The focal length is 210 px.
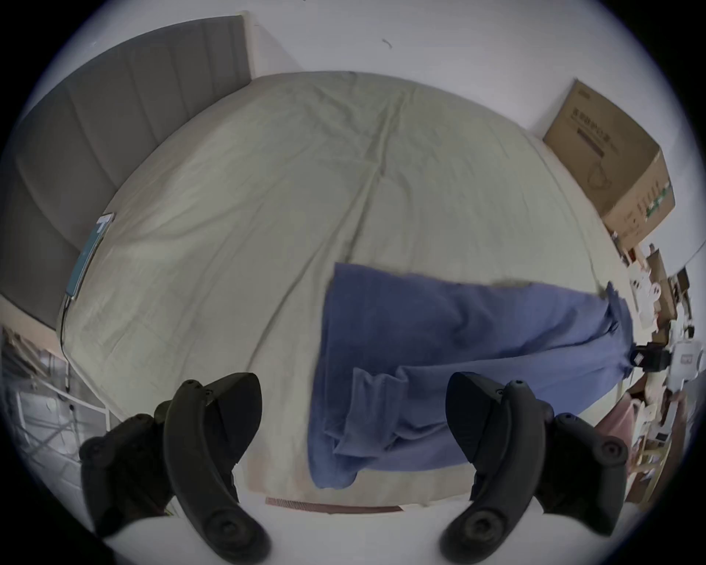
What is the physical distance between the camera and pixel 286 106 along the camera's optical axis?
33.5 cm

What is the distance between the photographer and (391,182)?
0.759 feet

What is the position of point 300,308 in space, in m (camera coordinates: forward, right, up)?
(0.161, -0.042, -0.019)

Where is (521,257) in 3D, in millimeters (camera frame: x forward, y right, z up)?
(208, 212, 33)

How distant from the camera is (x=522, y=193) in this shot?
275mm

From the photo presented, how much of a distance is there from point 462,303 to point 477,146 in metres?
0.379

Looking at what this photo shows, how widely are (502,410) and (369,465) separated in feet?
0.390

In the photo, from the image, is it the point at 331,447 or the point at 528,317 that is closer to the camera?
the point at 331,447

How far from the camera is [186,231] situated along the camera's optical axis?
181 millimetres

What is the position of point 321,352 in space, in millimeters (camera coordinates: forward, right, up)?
(149, -24, -51)

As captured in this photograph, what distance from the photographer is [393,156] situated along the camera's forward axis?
258mm

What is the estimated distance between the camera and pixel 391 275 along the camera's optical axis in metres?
0.176

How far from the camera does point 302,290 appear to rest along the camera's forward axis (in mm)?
167

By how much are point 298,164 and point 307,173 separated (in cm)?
2.6

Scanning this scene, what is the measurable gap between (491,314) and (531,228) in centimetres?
19.4

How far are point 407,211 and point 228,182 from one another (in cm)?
22.3

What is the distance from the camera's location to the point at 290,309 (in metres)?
0.160

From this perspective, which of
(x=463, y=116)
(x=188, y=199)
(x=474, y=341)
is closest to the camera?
(x=474, y=341)

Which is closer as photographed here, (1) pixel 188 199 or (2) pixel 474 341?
(2) pixel 474 341

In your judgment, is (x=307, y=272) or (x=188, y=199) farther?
(x=188, y=199)

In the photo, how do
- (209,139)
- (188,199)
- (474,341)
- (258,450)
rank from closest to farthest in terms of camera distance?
(258,450) → (474,341) → (188,199) → (209,139)

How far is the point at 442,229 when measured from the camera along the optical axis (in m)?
0.208

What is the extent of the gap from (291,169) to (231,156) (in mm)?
116
